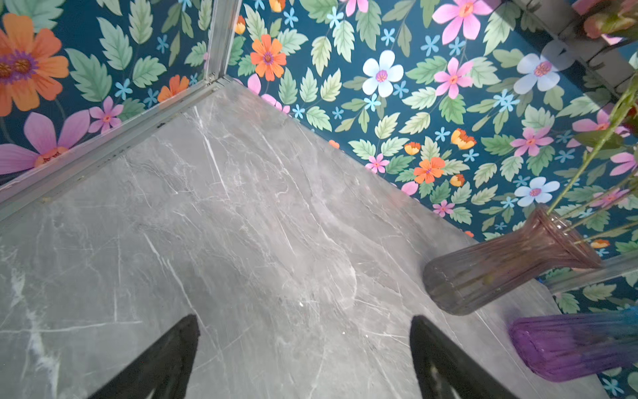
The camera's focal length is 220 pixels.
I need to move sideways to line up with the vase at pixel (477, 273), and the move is 288 mm right.
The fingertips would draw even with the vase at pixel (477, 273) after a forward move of 221 mm.
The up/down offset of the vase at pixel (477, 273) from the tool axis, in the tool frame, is 185 mm down.
